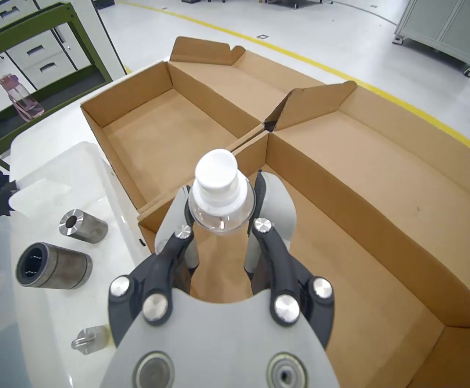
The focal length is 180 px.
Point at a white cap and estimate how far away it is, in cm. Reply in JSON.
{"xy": [219, 187], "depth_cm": 7.9}
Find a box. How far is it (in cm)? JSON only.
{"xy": [377, 185], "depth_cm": 20.0}
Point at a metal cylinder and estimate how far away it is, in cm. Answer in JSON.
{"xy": [44, 266], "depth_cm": 18.4}
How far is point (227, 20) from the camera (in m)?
2.308
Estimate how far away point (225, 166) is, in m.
0.083
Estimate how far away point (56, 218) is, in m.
0.281
